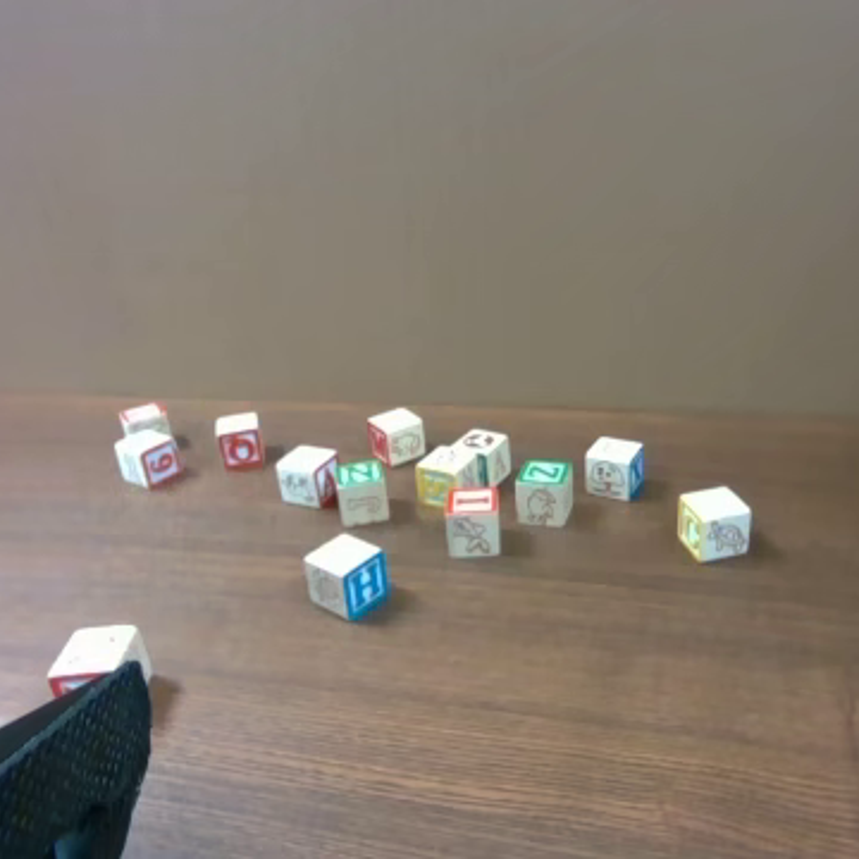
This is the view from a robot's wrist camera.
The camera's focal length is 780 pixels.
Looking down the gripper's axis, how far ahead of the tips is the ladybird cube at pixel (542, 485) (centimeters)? 34.5
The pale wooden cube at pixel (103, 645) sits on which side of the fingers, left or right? left
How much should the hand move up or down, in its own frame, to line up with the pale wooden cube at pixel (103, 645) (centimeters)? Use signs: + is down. 16.2
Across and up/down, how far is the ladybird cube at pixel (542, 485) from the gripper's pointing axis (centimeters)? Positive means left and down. -1.0, 15.8
